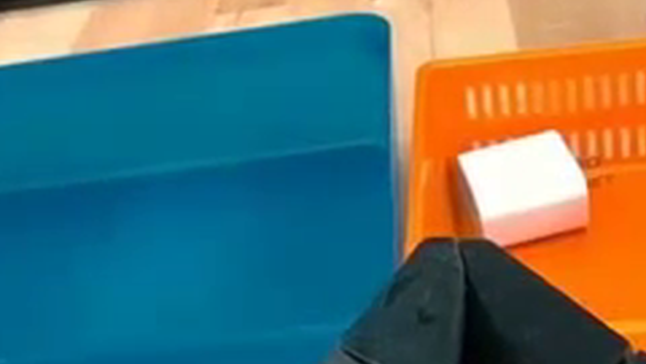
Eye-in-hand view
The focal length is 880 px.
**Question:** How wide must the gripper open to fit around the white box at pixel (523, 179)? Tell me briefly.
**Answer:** 0.048 metres, roughly.

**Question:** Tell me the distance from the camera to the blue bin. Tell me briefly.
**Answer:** It's 0.392 metres away.

